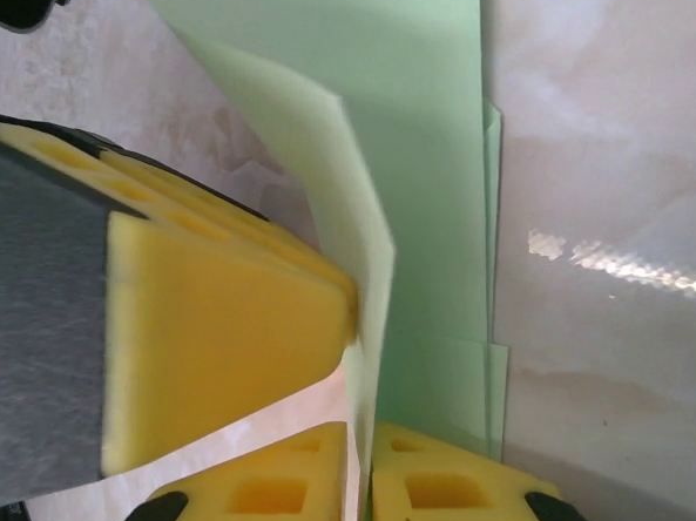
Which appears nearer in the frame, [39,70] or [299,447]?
[299,447]

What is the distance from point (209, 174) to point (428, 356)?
100mm

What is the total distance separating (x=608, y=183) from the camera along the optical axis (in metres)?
0.07

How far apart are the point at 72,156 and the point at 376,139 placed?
55 mm

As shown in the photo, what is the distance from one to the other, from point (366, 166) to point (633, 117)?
1.88 inches

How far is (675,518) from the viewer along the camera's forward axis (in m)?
0.06

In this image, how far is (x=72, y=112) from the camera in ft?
0.88

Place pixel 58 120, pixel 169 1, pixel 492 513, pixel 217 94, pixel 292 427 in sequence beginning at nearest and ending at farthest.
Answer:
pixel 492 513, pixel 292 427, pixel 217 94, pixel 169 1, pixel 58 120

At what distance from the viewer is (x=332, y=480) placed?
0.07 m

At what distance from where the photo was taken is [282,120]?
4.64 inches

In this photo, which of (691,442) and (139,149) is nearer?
(691,442)

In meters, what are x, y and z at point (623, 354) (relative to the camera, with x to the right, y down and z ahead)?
(0.040, 0.014, 0.065)

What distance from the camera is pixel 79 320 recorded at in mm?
51

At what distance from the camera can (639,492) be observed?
0.207ft

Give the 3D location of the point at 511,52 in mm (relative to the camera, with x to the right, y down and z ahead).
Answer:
(28, -36, 80)

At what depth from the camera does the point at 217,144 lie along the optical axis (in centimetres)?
14.9

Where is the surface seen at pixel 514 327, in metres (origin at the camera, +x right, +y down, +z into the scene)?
(0.028, 0.011, 0.077)

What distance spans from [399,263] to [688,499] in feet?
0.19

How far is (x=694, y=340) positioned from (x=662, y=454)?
16 millimetres

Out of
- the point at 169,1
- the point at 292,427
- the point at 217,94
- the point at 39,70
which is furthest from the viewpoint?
the point at 39,70

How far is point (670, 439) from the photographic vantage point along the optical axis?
0.06 m

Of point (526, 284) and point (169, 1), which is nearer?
point (526, 284)

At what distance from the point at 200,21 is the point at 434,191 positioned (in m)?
0.12
